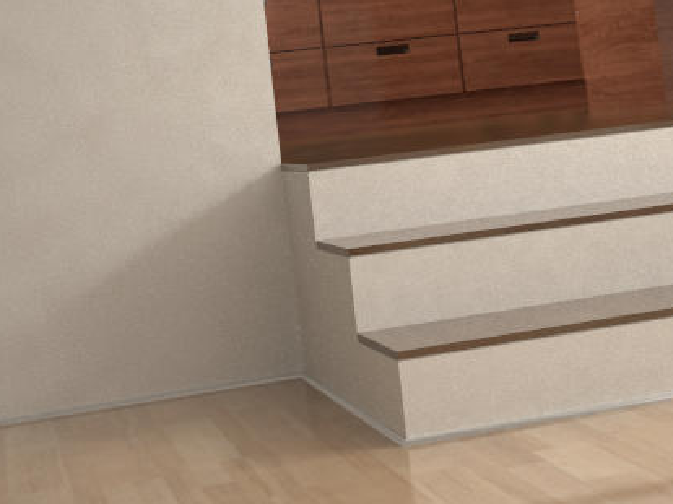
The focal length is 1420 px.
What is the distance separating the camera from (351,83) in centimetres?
614

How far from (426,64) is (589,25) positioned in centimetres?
119

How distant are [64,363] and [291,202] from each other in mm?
567

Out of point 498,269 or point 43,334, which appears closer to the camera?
point 498,269

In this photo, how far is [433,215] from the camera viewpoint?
9.48 feet

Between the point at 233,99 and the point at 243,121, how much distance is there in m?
0.05

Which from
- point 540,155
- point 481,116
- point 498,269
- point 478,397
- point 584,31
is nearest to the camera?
point 478,397

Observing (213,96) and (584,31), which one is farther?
(584,31)

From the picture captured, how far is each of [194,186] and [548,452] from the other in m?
1.10

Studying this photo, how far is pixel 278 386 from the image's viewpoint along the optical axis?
119 inches

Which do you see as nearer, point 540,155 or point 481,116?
point 540,155

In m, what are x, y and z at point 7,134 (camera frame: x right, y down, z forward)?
(-0.67, -0.24, 2.92)

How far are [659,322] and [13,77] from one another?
1.38m

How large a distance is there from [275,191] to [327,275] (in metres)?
0.35

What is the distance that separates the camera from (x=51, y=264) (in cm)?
296

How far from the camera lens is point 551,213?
9.29 feet

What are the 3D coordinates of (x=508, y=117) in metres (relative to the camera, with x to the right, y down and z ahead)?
(0.67, -0.53, 5.56)

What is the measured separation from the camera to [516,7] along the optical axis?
6.30 metres

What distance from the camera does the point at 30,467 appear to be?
2.54 m

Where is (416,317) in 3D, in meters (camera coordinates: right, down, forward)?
(0.15, 0.12, 2.63)

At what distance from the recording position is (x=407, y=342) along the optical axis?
2444 millimetres

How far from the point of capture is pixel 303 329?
3057 millimetres

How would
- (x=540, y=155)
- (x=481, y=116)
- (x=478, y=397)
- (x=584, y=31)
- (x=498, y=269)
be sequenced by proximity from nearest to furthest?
(x=478, y=397)
(x=498, y=269)
(x=540, y=155)
(x=584, y=31)
(x=481, y=116)
